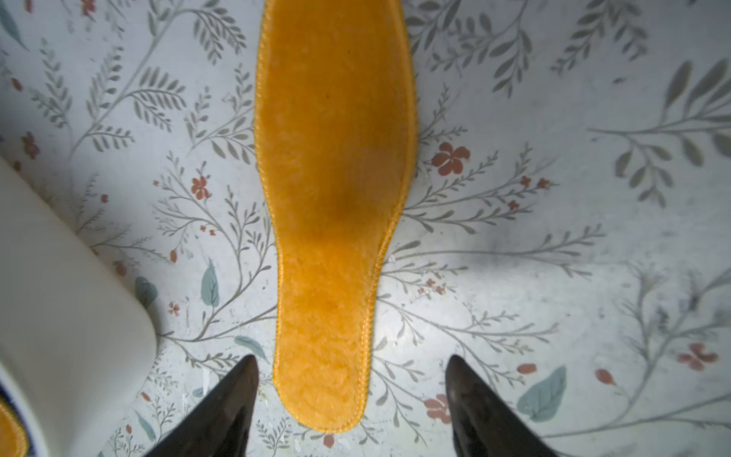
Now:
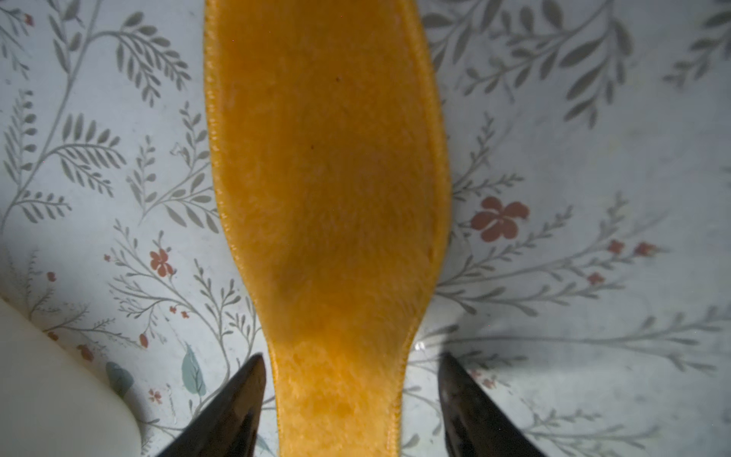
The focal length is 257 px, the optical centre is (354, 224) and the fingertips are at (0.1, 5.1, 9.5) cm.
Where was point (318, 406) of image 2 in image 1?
[311, 302]
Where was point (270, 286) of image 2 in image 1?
[286, 201]
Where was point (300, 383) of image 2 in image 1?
[300, 282]
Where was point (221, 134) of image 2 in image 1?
[264, 84]
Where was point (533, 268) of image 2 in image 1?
[472, 196]
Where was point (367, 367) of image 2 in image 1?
[352, 265]
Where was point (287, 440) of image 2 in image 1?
[283, 338]
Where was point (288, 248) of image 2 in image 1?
[302, 171]
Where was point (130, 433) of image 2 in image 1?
[148, 342]
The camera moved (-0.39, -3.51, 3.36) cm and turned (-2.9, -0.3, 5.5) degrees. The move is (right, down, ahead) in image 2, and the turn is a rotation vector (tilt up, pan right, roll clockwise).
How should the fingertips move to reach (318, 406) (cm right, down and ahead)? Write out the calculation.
Match in image 1: (311, 302)
Lens distortion: small
Corrected for the turn = (311, 302) rotated by (2.9, 0.3, -5.5) degrees = (320, 292)
Shift in y = 292 - 406 = -114 px
Pixels from centre = 292 - 224 = 68 px
Depth = (focal length * move down - pixels from centre * move ahead) / shift = (257 * (-3.51) - 68 * 3.36) / (-114) = (-902.07 - 228.48) / (-114) = -1130.55 / (-114) = 9.9 cm
Right of the camera ≈ -1.4 cm
Down from the camera ≈ 6.6 cm
Offset = (right, down, depth) - fingertips = (-1.4, 6.6, 9.9) - (0.1, 5.1, 9.5) = (-1.5, 1.5, 0.4) cm
If I closed now, would that point be between the fingertips? maybe
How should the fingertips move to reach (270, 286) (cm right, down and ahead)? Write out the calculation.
Match in image 1: (286, 201)
Lens distortion: small
Corrected for the turn = (286, 201) rotated by (2.9, 0.3, -5.5) degrees = (285, 194)
Shift in y = 194 - 286 = -92 px
Pixels from centre = 194 - 224 = -30 px
Depth = (focal length * move down - pixels from centre * move ahead) / shift = (257 * (-3.51) - (-30) * 3.36) / (-92) = (-902.07 - (-100.8)) / (-92) = -801.27 / (-92) = 8.7 cm
Right of the camera = (x - centre x) * depth / focal length = (270 - 354) * 8.7 / 257 = -2.8 cm
Down from the camera = (y - centre y) * depth / focal length = (286 - 224) * 8.7 / 257 = 2.1 cm
Offset = (right, down, depth) - fingertips = (-2.8, 2.1, 8.7) - (0.1, 5.1, 9.5) = (-2.9, -3.0, -0.8) cm
If I closed now, would that point be between the fingertips? no
